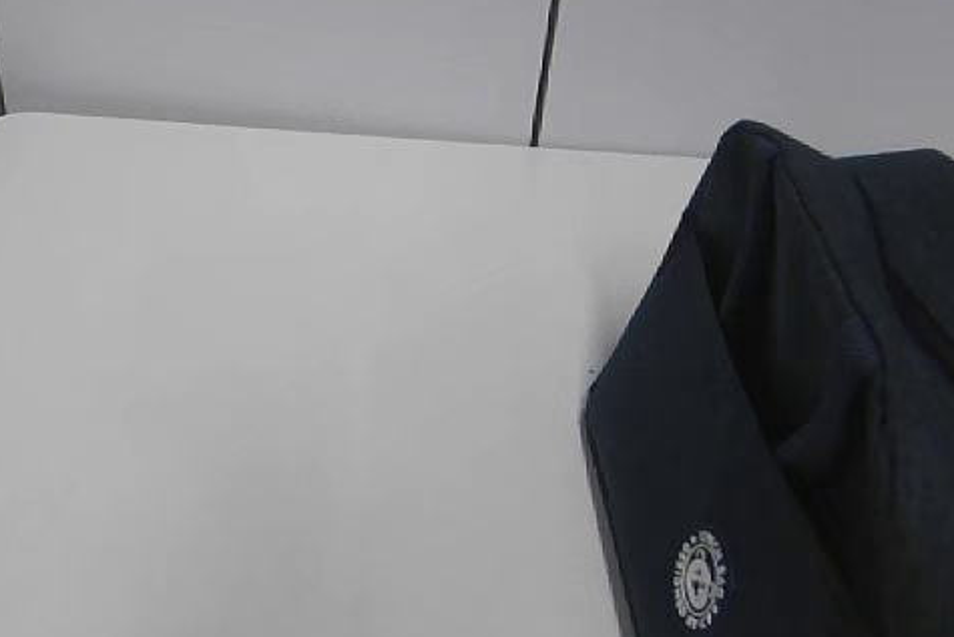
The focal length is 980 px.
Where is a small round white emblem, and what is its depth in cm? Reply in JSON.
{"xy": [699, 583], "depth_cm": 34.6}
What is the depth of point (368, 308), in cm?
50.4
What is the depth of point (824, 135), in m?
0.653
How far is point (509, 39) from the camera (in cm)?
60.8
